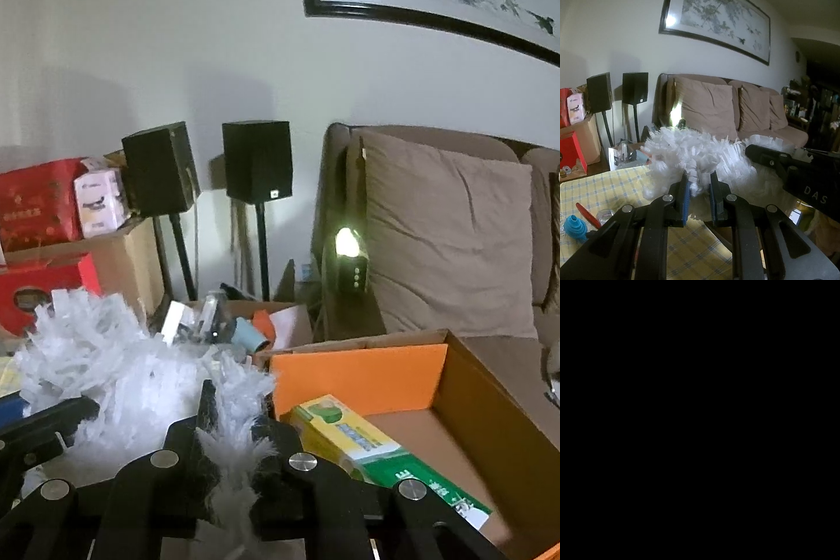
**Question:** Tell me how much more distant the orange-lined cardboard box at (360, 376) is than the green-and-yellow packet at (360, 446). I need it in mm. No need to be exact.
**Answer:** approximately 94 mm

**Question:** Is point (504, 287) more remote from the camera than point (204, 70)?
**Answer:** no

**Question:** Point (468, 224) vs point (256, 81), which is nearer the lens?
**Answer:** point (468, 224)

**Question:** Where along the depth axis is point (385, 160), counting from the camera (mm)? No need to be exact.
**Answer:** approximately 863 mm

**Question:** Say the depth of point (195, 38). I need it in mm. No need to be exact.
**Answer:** approximately 927 mm

